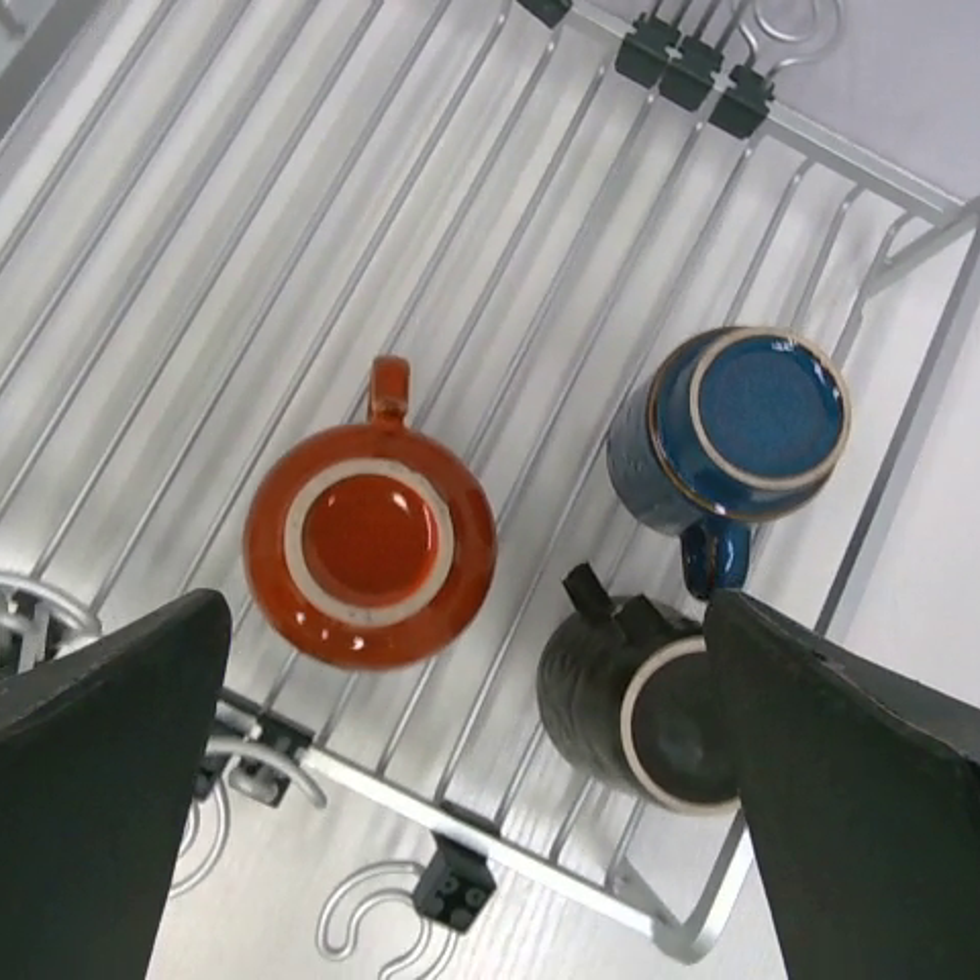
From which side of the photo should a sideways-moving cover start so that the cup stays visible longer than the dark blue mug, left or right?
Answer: right
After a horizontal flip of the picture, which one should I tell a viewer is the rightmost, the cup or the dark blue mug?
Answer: the cup
